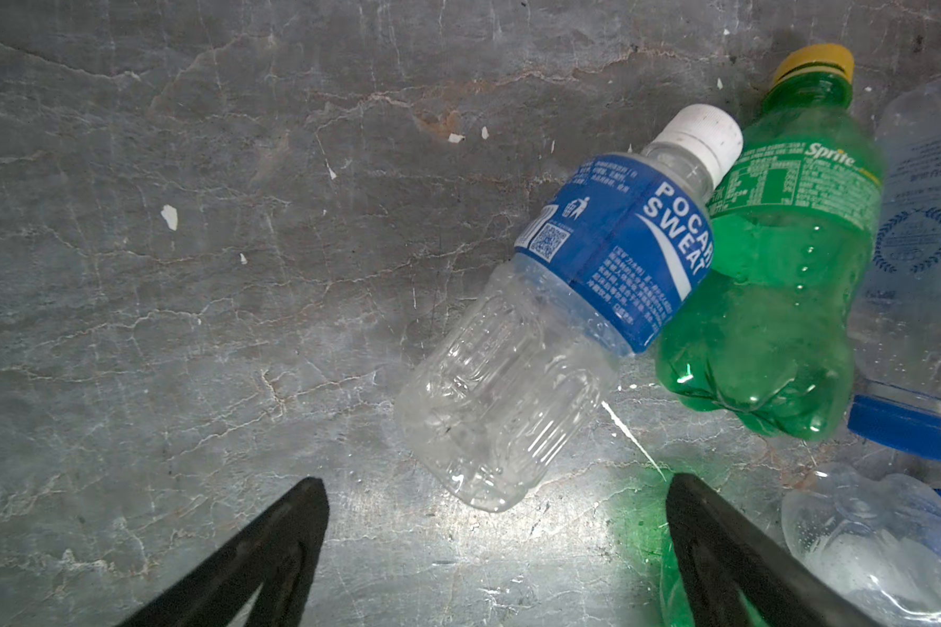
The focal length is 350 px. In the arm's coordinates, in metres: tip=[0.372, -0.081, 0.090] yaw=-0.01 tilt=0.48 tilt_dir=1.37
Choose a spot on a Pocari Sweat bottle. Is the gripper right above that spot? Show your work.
Pocari Sweat bottle: at (567, 306)
Spot straight below the gripper: (479, 411)
Gap right in the picture ≈ 0.026 m
Gap up in the picture ≈ 0.048 m
Picture right, in the arm's axes = (cos(yaw), sin(yaw)) = (cos(-0.01), sin(-0.01)) = (1.000, -0.010)
Picture up, in the arm's axes = (-sin(yaw), cos(yaw)) = (0.010, 1.000)
Move = gap right × picture right + gap up × picture up = 0.026 × (1.000, -0.010) + 0.048 × (0.010, 1.000) = (0.026, 0.048) m
Target = tip + move = (0.372, -0.081) + (0.026, 0.048) = (0.398, -0.033) m
Length of the move = √(0.026² + 0.048²) = 0.055 m
Lined up (within 0.02 m)? 0.055 ≥ 0.02, so no
